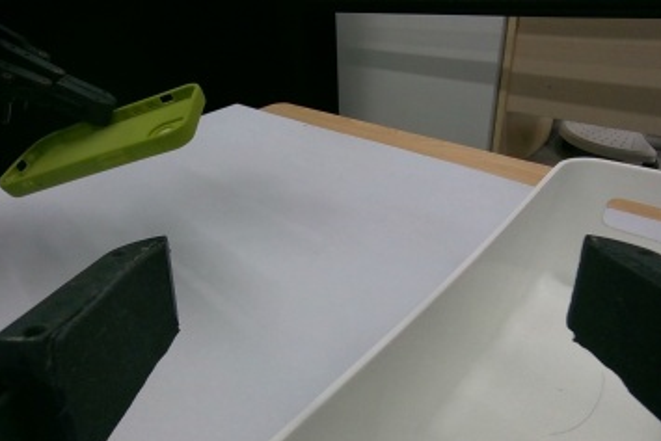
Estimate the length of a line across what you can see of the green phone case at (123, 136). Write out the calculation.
Actual size ≈ 15.5 cm
Edge pixels: (1, 179), (202, 109)
Size in the image = √((202 - 1)² + (179 - 109)²) = 213 px
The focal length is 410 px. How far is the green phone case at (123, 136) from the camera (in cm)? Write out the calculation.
Depth = focal length × actual size / size in the image = 410 × 15.5 / 213 = 29.8 cm
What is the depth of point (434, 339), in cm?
17.3
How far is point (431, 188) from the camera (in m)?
0.42
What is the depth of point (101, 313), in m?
0.06
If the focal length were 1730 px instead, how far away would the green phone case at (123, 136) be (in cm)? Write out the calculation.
Depth = focal length × actual size / size in the image = 1730 × 15.5 / 213 = 125.9 cm
